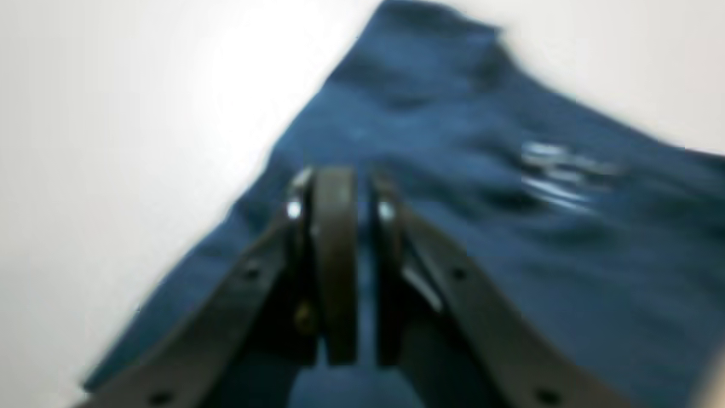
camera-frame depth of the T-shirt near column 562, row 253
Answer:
21.3 cm
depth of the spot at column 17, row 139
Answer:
23.4 cm
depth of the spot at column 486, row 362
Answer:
6.1 cm
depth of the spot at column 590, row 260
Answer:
21.2 cm
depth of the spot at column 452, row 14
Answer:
27.5 cm
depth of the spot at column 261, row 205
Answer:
21.9 cm
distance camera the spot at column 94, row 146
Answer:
23.3 cm
